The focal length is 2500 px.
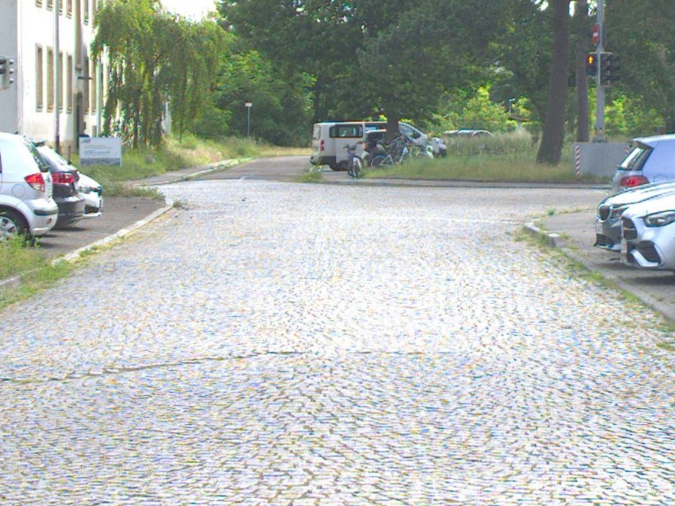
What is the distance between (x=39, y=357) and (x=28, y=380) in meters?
1.54

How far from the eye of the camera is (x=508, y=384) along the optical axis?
1516 cm

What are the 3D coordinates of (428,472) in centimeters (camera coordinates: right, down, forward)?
(41, 97, 1116)

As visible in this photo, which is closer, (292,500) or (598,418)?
(292,500)

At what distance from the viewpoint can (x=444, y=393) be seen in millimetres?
14228

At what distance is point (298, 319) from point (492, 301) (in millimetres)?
2910

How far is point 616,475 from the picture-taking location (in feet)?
36.6

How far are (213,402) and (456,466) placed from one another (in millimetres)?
2757

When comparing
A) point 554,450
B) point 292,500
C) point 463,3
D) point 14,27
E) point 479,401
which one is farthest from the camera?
point 14,27

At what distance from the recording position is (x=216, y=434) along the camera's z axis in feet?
40.6

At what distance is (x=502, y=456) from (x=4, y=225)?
1655 cm

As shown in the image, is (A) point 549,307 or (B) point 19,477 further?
(A) point 549,307

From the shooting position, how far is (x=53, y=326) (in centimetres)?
1952

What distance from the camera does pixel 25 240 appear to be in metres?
25.3

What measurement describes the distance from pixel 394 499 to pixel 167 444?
6.80 ft

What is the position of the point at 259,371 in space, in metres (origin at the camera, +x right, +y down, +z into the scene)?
(-0.48, 0.72, 15.48)

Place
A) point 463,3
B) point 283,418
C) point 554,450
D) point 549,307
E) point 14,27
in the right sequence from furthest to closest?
1. point 14,27
2. point 463,3
3. point 549,307
4. point 283,418
5. point 554,450

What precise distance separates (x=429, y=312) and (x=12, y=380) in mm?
5721

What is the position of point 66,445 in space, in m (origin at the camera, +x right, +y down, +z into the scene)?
(-1.30, 0.91, 12.07)

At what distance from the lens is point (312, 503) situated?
32.8 ft

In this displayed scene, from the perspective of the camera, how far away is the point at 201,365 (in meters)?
16.1

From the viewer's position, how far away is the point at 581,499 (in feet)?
33.9

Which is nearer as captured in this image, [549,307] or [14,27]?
[549,307]
